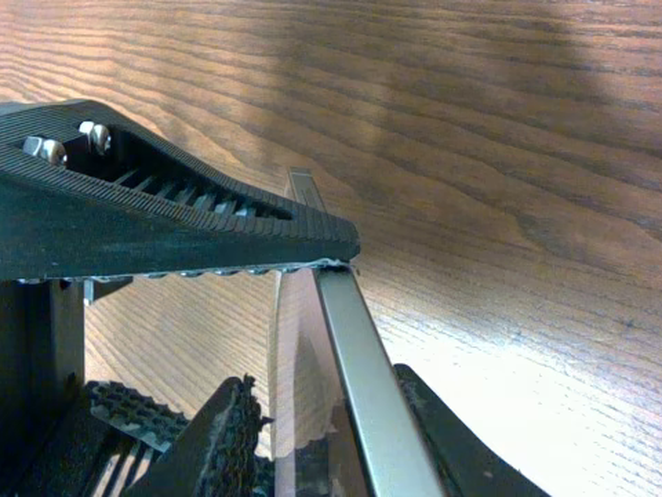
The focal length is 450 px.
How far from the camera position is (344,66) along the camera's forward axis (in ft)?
0.796

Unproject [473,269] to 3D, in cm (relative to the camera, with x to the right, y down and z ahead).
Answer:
(6.2, 0.9, 20.0)

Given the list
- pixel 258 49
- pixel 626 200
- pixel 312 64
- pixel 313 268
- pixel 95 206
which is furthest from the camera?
pixel 258 49

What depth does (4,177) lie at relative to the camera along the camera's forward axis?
0.194 feet

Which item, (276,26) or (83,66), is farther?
(83,66)

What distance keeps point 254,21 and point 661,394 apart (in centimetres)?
28.0

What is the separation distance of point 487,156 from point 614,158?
47mm

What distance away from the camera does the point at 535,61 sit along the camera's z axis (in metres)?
0.194

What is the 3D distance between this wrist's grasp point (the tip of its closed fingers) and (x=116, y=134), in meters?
0.073

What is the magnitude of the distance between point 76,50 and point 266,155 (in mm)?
265

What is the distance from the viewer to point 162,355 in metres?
0.303

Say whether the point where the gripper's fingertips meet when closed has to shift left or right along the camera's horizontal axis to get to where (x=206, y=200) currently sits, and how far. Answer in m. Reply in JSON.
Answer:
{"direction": "left", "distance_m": 0.020}

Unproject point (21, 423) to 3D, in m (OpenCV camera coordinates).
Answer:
(-0.081, 0.046, 0.111)

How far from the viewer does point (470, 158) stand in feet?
0.672

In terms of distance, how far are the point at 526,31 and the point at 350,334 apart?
18.2 cm

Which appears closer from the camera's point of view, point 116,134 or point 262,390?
point 116,134

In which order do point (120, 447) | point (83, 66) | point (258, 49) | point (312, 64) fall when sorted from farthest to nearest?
point (83, 66) > point (258, 49) > point (312, 64) > point (120, 447)

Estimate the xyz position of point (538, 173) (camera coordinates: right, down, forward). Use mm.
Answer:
(85, -31, 190)

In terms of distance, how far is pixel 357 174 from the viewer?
23.4 cm

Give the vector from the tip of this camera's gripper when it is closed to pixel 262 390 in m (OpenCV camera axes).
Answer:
(-0.033, 0.047, 0.160)

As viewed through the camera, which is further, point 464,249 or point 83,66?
point 83,66

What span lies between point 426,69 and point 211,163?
0.147m

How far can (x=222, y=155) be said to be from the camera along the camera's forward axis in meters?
0.286

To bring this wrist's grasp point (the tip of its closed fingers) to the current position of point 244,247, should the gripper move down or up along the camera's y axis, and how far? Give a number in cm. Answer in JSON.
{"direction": "up", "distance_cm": 3.4}

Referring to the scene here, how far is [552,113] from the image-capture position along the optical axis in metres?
0.189

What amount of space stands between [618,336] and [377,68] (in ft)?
0.531

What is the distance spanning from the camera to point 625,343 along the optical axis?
17.1cm
